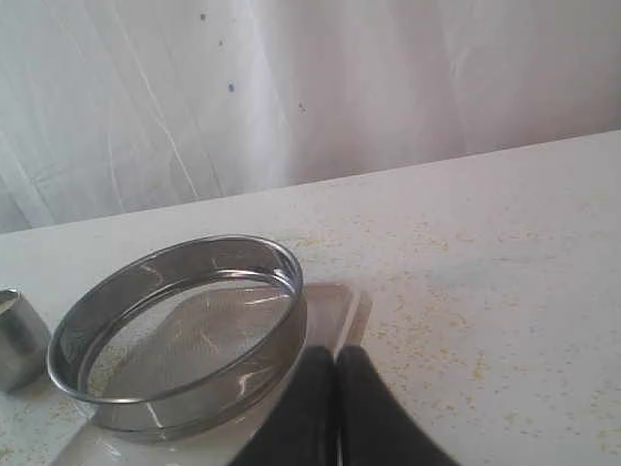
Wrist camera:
Would shoving the sieve leftward bring it closer to the middle of the picture?

no

If air were blown at the sieve from the outside inward toward the photo's middle, which way would the sieve be pushed, left or right?

right

